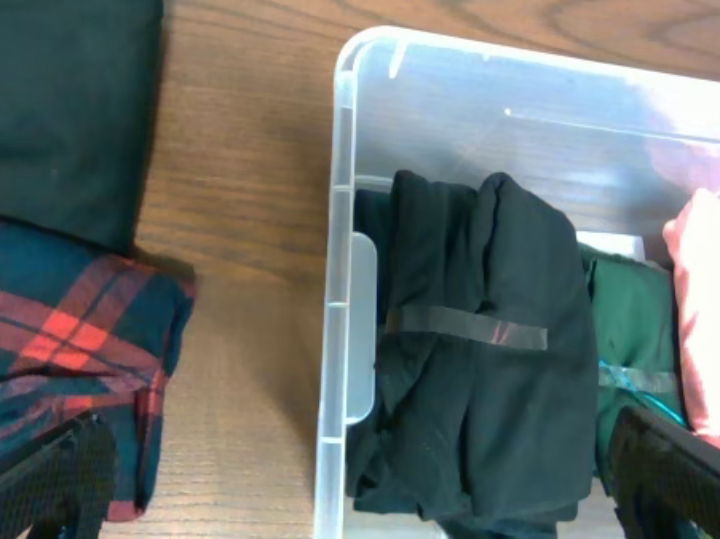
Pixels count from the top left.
[request] Where, left or right, would the plaid be in a top-bottom flipped copy of the picture?
[reply] left
[request] To hold on to the plaid for as long as possible while panning, which way should the camera go, left or right?
[reply] left
